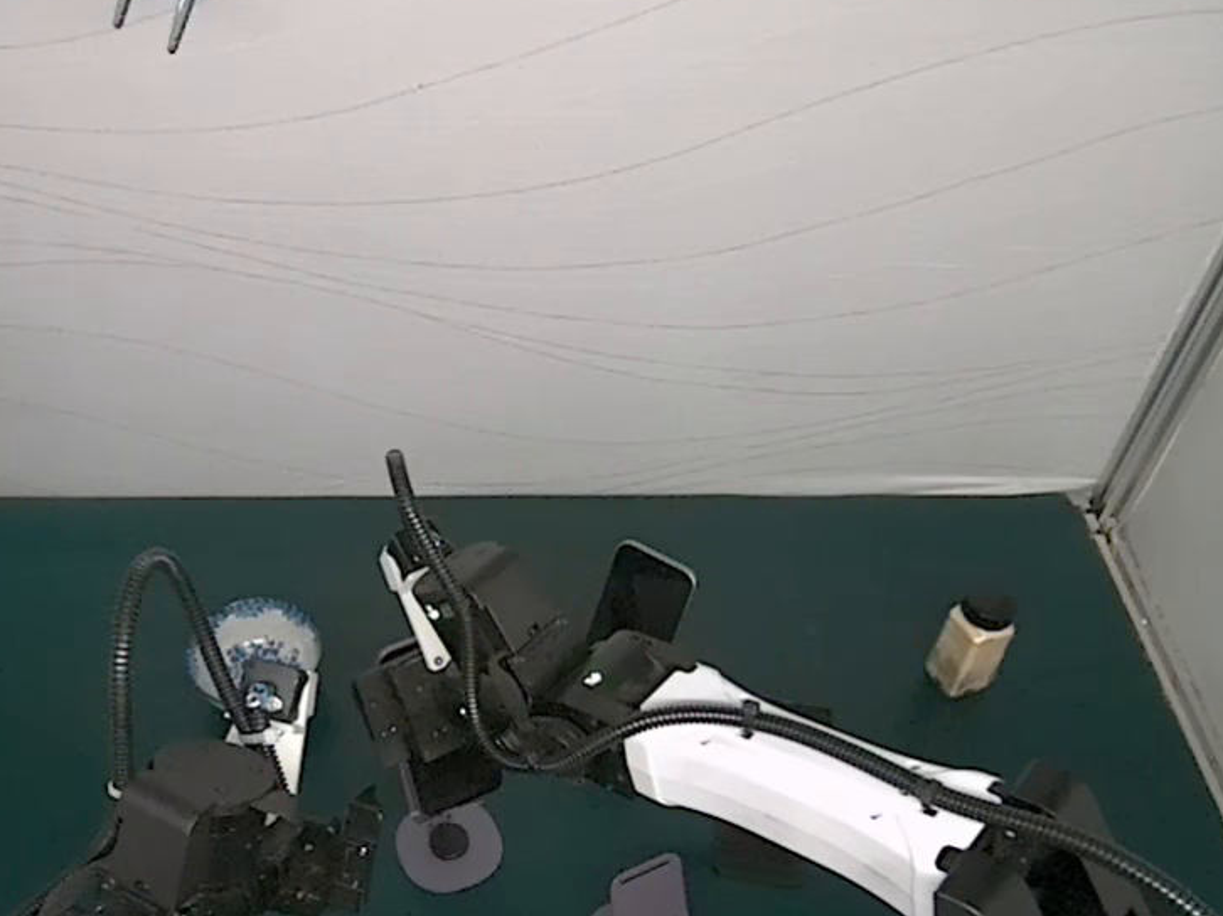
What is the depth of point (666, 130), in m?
0.968
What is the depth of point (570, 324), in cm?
111.9
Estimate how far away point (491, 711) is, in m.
0.684
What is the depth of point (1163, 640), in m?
1.197
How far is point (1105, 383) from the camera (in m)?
1.171
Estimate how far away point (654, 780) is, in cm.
63.9
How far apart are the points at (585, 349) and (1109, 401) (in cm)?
50.9
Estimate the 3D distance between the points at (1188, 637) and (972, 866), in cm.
82.2
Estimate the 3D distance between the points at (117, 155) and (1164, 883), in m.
0.885
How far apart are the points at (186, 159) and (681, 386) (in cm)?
48.9
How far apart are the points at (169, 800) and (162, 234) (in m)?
0.652
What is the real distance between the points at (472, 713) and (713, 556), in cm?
59.8
